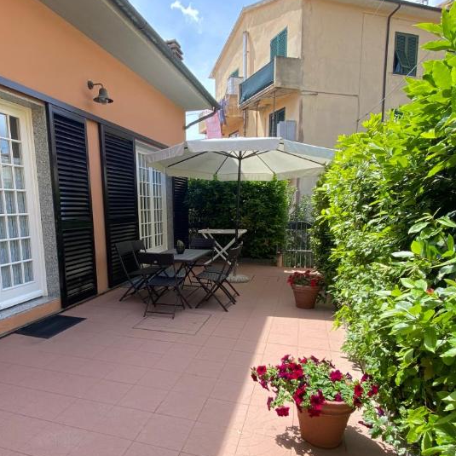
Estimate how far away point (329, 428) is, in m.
2.232
